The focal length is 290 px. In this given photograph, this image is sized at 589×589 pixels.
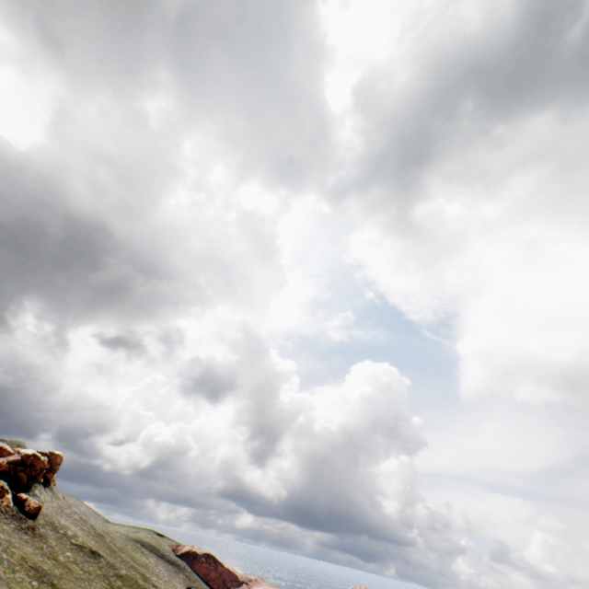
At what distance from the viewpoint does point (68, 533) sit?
60844 mm

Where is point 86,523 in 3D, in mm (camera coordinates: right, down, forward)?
(-52059, 57369, 73875)

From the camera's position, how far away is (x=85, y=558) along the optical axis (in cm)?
5722

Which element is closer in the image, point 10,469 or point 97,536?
point 10,469

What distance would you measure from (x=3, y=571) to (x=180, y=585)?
54.2 meters

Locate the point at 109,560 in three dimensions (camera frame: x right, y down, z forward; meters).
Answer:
(-39.85, 57.33, 63.59)

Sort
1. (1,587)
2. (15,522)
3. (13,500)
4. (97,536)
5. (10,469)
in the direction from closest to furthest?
(1,587), (15,522), (13,500), (10,469), (97,536)

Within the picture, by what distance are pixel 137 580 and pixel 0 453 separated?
39.8m

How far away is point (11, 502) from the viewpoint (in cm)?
5444

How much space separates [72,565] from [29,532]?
9570 millimetres

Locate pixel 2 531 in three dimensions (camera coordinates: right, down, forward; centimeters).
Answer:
(-4719, 3827, 4756)

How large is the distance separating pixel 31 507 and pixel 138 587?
1072 inches

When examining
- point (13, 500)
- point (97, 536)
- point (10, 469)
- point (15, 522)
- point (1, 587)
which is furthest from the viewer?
point (97, 536)

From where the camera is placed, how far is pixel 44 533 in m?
55.2

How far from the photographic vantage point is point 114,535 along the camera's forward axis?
7944 centimetres

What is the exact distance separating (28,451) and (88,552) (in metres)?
25.5

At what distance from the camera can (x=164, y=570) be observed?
257 feet

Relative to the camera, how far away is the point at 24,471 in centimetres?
6244

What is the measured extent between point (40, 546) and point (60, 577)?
8514mm

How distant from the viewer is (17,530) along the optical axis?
5066 centimetres

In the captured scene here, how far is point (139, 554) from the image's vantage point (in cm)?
7831

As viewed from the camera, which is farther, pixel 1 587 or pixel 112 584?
pixel 112 584
